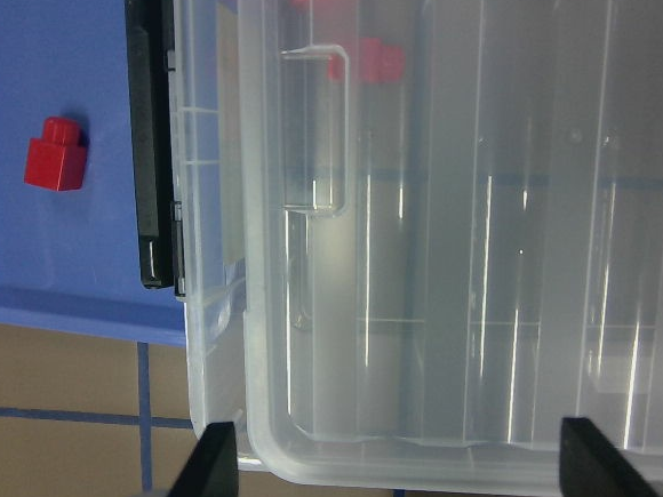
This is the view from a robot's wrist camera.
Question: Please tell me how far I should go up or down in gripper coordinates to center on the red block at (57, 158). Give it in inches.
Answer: You'd move 3.7 inches up.

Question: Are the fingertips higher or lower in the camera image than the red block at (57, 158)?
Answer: The fingertips are lower in the camera image.

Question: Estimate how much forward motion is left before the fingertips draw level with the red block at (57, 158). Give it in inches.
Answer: 10.9 inches along the approach axis.

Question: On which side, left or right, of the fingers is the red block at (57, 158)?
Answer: The red block at (57, 158)? left.

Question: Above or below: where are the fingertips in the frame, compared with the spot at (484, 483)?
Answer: In the frame, the fingertips are above the spot at (484, 483).

